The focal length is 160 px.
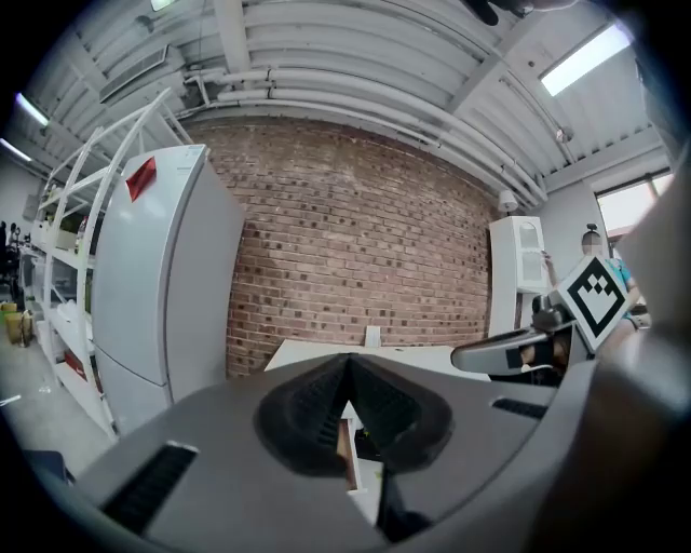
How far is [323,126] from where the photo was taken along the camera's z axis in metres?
1.089

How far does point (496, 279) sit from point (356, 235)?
1367 mm

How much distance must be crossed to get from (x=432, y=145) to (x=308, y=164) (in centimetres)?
120.6

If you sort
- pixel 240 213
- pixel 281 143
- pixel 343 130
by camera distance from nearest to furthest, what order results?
pixel 240 213 → pixel 281 143 → pixel 343 130

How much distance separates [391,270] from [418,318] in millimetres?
407

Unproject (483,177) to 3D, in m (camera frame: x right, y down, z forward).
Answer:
(1.590, -1.150, 1.388)

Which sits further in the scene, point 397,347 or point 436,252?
point 436,252

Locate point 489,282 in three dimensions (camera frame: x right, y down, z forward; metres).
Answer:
(1.419, 0.060, 1.310)

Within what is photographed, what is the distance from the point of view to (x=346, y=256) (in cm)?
104.5

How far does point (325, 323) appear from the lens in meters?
0.989

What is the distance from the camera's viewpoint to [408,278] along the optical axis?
3.680 ft

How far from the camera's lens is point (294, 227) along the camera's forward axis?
992 millimetres

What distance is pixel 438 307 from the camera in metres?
1.158

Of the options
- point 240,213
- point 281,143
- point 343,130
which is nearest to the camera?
point 240,213

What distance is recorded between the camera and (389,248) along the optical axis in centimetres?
110.8

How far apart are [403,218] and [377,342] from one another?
0.907 metres

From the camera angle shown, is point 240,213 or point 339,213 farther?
point 339,213

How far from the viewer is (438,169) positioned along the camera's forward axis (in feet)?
4.234

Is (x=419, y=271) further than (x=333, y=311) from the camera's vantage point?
Yes

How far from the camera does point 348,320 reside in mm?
1017

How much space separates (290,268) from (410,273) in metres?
0.820

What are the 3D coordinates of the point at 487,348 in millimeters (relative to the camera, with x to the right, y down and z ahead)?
(144, 73, 127)

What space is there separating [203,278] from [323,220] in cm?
75.2
